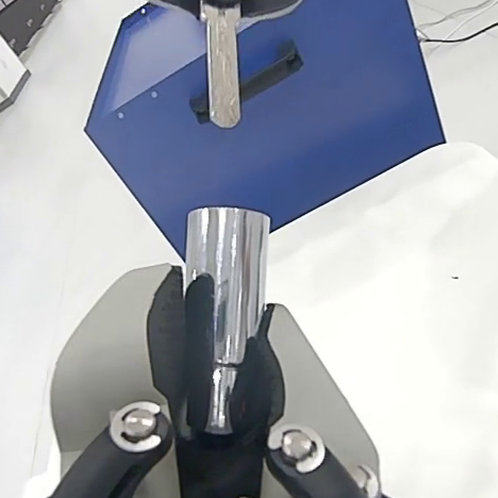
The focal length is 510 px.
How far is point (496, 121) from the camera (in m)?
1.592
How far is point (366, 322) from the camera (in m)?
0.494
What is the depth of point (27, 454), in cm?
162.2
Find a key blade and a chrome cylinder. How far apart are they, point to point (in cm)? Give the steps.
Key blade: pixel (222, 18), depth ≈ 12.4 cm
Chrome cylinder: pixel (227, 241), depth ≈ 11.7 cm
Difference across the image ≈ 5.6 cm
Depth difference = 12.4 - 11.7 = 0.7 cm
Straight-line distance = √(difference across the image² + depth difference²) = √(5.6² + 0.7²) = 5.6 cm
